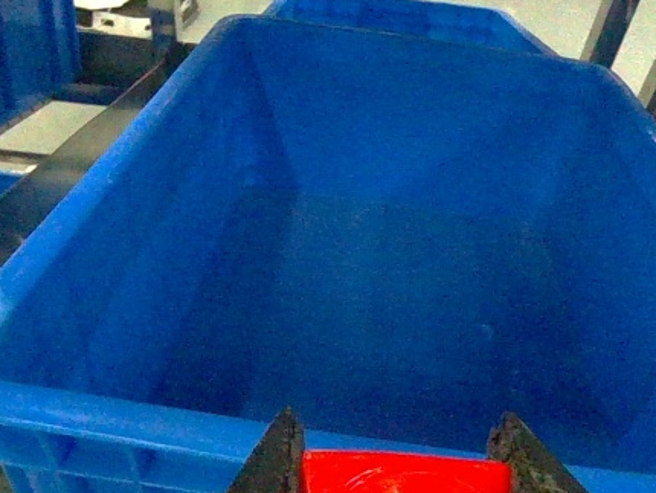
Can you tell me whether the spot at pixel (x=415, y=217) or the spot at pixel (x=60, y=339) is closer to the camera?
the spot at pixel (x=60, y=339)
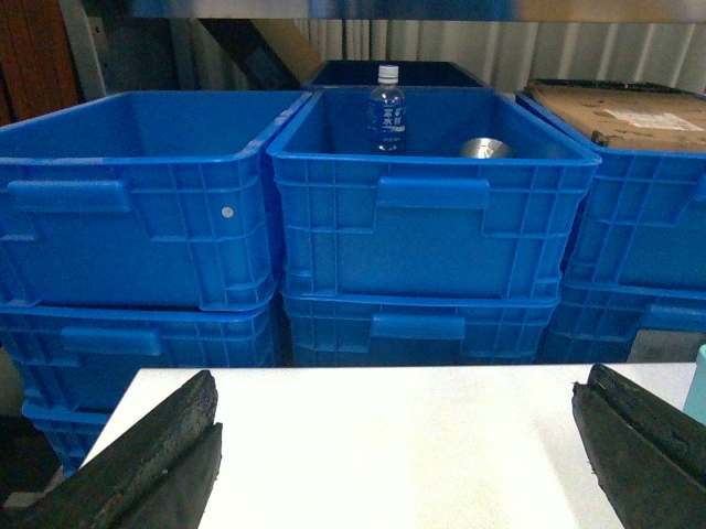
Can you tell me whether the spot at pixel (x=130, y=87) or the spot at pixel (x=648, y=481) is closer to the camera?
the spot at pixel (x=648, y=481)
